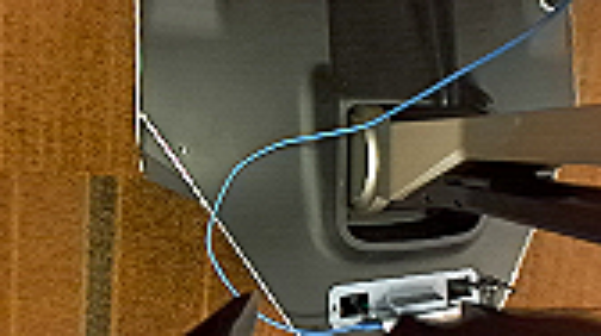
What is the distance between the camera and point (x=466, y=76)? Round it.
0.47 m.
Depth difference? point (x=198, y=262) vs. point (x=341, y=223). Round it.
0.30 m.
Are the camera and point (x=456, y=241) separated by more than 0.3 m? Reply YES or NO.
YES.
Find the depth of point (x=223, y=62). Round it.
0.38 m.
How far away from the viewer does point (x=295, y=184) sit? Round it.
0.39 m.
Distance from point (x=223, y=62) to point (x=352, y=198)? Round it.
0.22 m.
Can you tell how far point (x=352, y=198) is from the camera? Round it.
0.37 m.
